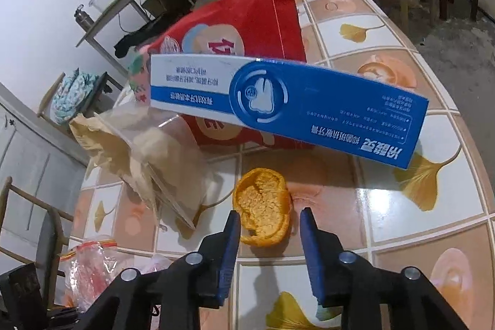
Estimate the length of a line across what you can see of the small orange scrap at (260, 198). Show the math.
Actual size ≈ 5.5 cm
Edge pixels: (254, 168), (271, 245)
Size in the image = √((271 - 254)² + (245 - 168)²) = 79 px
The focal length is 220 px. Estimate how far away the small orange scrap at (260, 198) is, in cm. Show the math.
Distance = focal length · actual size / size in the image = 220 · 5.5 / 79 = 15.3 cm
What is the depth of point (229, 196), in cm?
19.2
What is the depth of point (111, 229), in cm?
24.2
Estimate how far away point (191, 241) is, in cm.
18.6
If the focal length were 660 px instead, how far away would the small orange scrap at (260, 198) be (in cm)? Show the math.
Distance = focal length · actual size / size in the image = 660 · 5.5 / 79 = 45.9 cm
